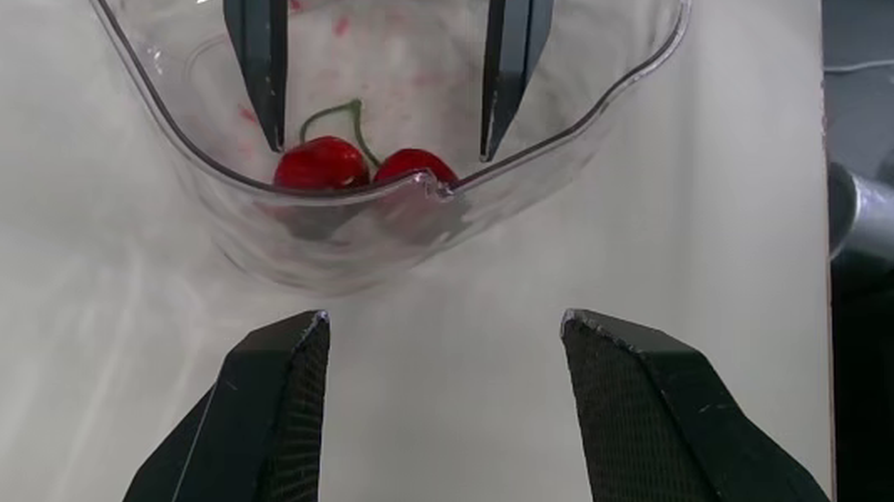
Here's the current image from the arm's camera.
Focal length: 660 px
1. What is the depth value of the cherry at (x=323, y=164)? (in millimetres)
217
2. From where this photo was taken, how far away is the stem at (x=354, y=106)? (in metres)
0.248
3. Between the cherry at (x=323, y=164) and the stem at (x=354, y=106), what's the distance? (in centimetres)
4.2
